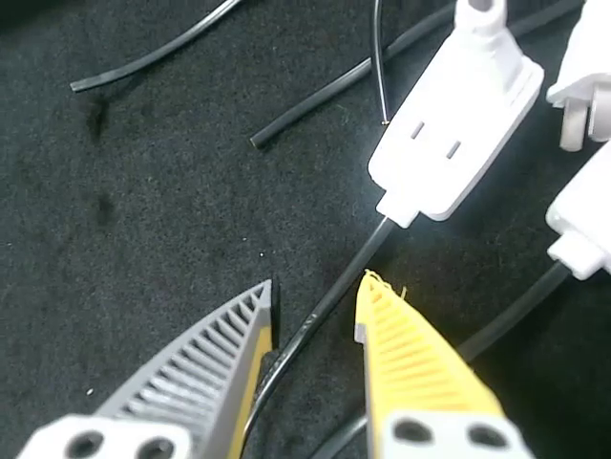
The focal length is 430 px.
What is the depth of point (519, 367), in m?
0.128
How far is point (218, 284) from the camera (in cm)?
16.4
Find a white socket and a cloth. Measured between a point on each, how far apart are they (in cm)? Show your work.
White socket: pixel (456, 129), depth ≈ 12.4 cm
Cloth: pixel (115, 209), depth ≈ 18.5 cm
Gap across the image ≈ 12.4 cm
Depth gap = 18.5 - 12.4 = 6.1 cm
Distance = √(gap across the image² + depth gap²) = √(12.4² + 6.1²) = 13.8 cm
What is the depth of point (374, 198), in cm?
15.0
